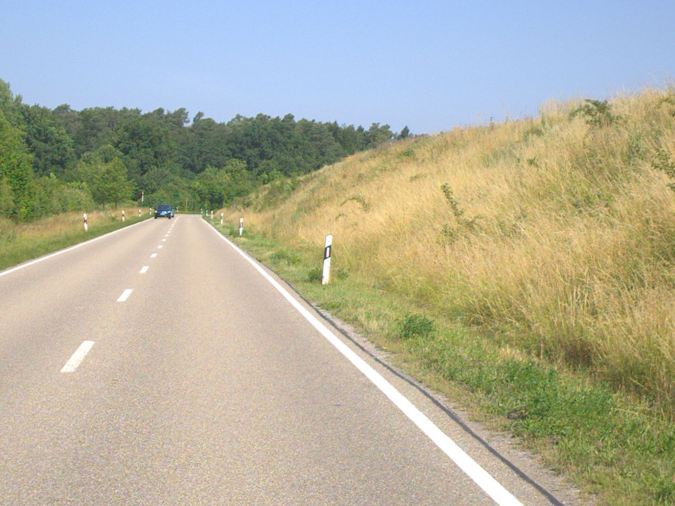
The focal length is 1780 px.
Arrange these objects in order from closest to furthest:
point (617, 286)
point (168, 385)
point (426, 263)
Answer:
point (168, 385)
point (617, 286)
point (426, 263)

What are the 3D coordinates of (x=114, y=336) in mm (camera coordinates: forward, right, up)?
(20275, -2546, -947)

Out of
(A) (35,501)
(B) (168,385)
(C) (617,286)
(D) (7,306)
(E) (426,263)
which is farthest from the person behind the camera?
(E) (426,263)

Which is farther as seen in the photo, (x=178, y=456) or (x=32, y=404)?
(x=32, y=404)

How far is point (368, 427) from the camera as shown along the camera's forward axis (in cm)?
1248

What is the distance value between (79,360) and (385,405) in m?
4.50

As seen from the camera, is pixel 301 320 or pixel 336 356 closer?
pixel 336 356

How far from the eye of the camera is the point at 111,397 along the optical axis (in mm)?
14097

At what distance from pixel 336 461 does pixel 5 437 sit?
2304 mm

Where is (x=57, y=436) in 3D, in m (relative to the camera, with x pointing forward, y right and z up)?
(11.69, -1.84, -1.20)

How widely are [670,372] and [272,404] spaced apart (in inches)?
147

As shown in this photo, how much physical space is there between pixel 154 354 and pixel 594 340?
445 cm

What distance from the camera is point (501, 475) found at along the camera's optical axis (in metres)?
10.4

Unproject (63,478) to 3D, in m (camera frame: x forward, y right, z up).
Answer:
(9.90, -1.53, -1.25)

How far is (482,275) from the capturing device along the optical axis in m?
28.0

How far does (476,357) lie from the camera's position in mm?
17991

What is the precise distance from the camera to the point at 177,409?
43.8 ft

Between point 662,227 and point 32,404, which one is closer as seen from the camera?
point 32,404

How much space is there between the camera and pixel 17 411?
1301cm

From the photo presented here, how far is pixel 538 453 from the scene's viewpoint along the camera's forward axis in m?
11.6

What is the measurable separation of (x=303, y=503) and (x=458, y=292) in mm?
18799

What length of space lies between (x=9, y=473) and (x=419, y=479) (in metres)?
2.34

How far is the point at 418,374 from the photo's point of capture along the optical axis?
17.0 m
